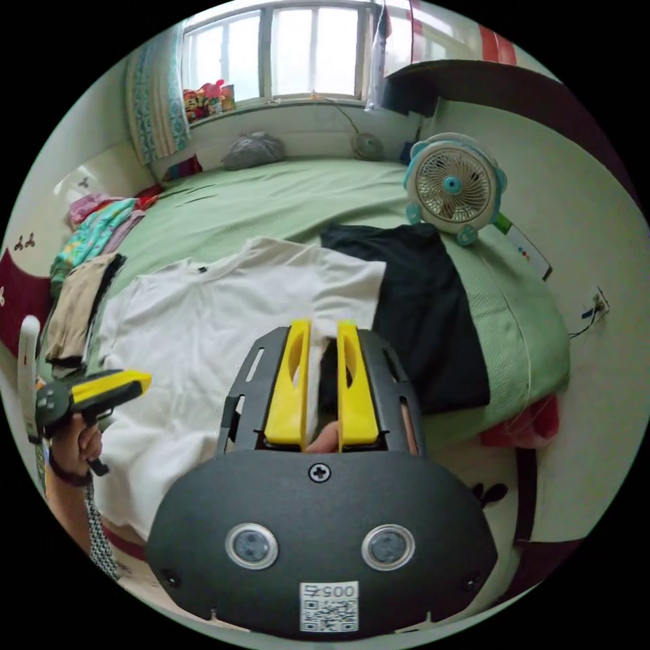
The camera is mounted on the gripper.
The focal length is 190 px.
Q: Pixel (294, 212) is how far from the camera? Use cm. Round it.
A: 46 cm
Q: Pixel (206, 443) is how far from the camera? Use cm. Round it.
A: 19 cm
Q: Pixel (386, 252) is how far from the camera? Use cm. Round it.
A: 34 cm
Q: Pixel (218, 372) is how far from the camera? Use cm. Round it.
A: 24 cm
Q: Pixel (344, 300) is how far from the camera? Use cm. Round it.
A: 28 cm
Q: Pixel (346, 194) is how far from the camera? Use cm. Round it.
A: 55 cm
